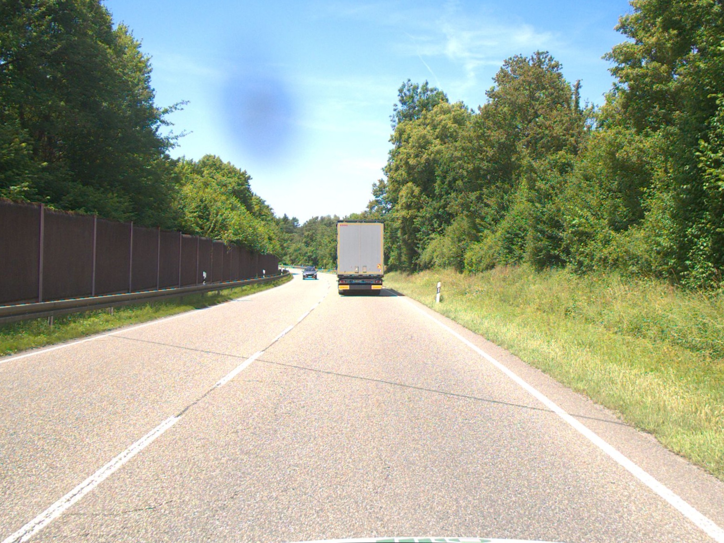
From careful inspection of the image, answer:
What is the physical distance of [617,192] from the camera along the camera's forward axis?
2638cm

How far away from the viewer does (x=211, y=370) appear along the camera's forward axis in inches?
437

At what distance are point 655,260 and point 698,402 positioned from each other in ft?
42.6

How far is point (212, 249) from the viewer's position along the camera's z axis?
145 ft

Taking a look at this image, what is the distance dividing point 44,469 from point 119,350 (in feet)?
28.1

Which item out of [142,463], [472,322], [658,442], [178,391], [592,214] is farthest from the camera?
[592,214]

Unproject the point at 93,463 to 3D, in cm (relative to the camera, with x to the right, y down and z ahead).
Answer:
(-207, 141, 575)

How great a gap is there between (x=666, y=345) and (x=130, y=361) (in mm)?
9461

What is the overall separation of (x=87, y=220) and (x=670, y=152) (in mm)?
17613

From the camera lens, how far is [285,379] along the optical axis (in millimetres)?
10208

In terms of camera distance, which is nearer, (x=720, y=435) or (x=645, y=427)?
(x=720, y=435)

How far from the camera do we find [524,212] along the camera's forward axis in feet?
125

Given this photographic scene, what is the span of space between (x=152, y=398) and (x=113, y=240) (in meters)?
19.0

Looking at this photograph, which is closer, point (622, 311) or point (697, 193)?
point (697, 193)

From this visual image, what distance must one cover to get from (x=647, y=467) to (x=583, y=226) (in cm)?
2090

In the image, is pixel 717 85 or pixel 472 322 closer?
pixel 717 85

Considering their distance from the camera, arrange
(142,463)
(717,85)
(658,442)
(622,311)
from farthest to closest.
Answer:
(622,311) > (717,85) > (658,442) > (142,463)

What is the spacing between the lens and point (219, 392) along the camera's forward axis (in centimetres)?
914

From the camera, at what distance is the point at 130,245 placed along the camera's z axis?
28527 millimetres

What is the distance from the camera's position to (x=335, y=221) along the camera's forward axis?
1533 inches

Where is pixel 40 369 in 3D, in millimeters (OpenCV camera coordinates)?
(-4932, 1439, 11461)

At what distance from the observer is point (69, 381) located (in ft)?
33.4

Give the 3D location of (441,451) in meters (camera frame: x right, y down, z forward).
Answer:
(0.68, 1.47, 6.26)
